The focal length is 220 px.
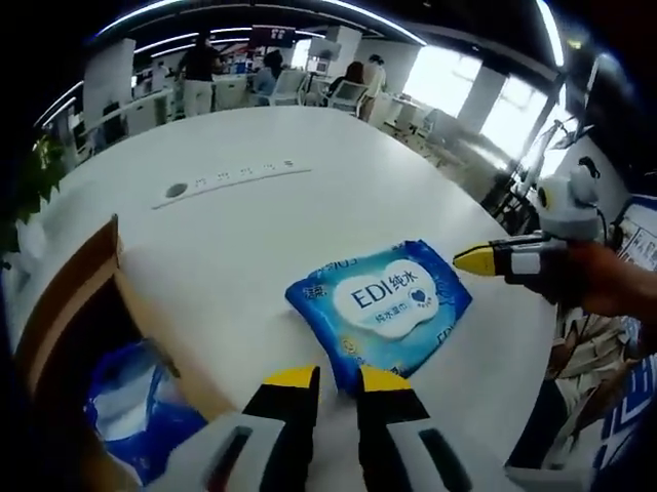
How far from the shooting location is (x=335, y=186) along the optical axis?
35.7 cm

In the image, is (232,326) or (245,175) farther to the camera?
(245,175)

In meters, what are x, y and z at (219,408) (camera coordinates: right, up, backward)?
(-0.098, -0.117, -0.129)

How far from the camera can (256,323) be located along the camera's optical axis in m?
0.19

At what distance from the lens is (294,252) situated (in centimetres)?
24.7

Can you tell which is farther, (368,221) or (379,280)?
(368,221)

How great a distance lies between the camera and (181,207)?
248 mm

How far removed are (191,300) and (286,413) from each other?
0.561 feet

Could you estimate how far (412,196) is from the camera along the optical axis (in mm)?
409

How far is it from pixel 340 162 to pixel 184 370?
0.45 metres

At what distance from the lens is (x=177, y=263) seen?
198 millimetres

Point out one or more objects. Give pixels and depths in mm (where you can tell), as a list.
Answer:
- open cardboard shoe box [62, 318]
- white table [308, 214]: 294 mm

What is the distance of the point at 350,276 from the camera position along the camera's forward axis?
0.20 meters

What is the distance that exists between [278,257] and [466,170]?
2133 mm

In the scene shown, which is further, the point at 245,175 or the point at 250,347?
the point at 245,175

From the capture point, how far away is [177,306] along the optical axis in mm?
170

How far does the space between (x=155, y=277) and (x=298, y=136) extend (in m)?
0.47

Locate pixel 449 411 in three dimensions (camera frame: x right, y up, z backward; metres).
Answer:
(0.117, -0.153, -0.167)
